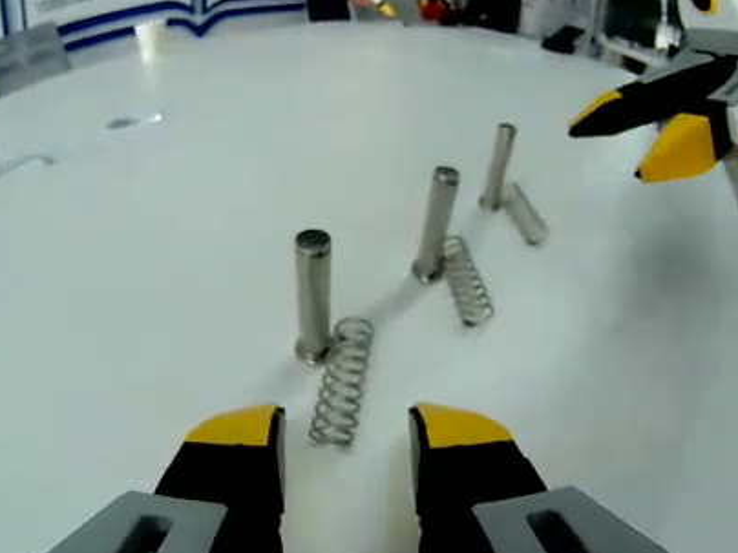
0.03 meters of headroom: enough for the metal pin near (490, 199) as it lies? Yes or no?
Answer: No.
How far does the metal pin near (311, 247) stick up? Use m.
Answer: 0.058 meters.
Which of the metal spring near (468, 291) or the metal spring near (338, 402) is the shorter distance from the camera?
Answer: The metal spring near (338, 402).
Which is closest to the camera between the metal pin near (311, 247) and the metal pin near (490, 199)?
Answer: The metal pin near (311, 247).
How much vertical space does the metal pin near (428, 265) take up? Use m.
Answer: 0.058 meters.
